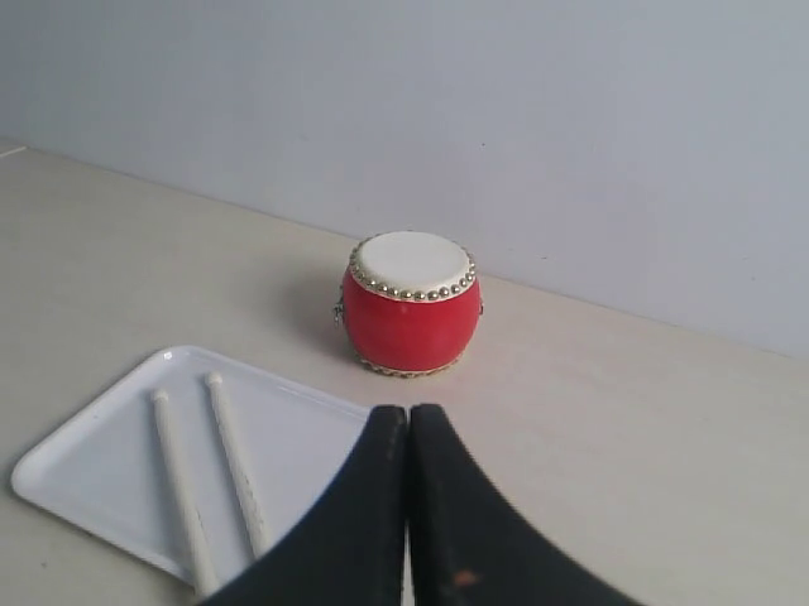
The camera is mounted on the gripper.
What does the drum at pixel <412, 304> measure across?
Probably around 13.3 centimeters.
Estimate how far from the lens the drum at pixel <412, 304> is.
Approximately 53.5 centimeters.
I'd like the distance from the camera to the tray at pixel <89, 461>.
Roughly 48.7 centimeters.
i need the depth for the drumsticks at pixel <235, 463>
48.9 centimeters.
